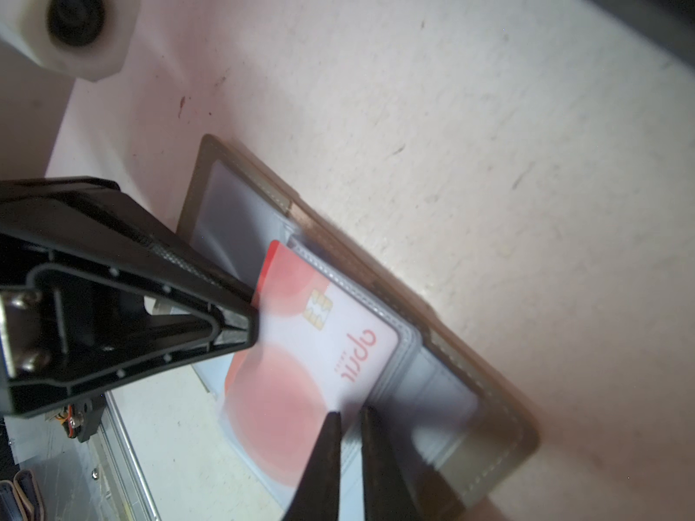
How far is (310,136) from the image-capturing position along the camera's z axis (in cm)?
10.2

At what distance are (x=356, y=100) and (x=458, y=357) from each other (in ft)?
0.254

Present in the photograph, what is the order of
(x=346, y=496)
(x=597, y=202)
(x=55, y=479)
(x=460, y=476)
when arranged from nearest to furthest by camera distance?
(x=597, y=202)
(x=460, y=476)
(x=346, y=496)
(x=55, y=479)

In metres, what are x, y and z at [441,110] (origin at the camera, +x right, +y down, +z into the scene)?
(0.025, -0.037, 0.076)

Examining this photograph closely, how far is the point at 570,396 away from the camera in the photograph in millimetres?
68

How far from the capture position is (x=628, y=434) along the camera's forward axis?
0.063 metres

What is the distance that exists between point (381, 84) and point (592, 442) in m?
0.101

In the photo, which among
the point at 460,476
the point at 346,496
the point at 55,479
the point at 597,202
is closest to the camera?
the point at 597,202

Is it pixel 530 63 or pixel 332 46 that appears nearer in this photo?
pixel 530 63

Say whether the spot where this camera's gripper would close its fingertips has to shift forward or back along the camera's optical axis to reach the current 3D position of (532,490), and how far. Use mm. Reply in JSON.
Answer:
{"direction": "back", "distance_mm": 20}

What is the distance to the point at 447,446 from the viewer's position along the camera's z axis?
0.275 ft

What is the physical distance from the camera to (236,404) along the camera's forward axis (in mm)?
121

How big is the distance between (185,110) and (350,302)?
12.9cm

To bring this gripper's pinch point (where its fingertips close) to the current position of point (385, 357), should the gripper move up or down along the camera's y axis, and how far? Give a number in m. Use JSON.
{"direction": "up", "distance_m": 0.023}

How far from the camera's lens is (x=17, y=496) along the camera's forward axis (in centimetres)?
43.7

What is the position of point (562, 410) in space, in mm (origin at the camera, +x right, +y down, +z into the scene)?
(52, 34, 70)

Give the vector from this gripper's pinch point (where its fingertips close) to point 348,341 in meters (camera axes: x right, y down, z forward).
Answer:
(0.000, -0.026, -0.001)

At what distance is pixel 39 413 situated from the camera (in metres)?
0.099

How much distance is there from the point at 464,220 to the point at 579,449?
5.8 cm

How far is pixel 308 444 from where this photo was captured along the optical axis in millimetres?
105

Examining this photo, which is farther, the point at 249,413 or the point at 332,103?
the point at 249,413

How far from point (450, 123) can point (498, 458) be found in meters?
0.084

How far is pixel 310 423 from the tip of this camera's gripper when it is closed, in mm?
17

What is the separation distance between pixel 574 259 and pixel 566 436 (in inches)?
1.59

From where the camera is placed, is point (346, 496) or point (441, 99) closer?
point (441, 99)

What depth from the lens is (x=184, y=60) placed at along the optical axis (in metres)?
0.143

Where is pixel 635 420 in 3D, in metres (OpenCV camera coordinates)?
(0.063, 0.032, 0.062)
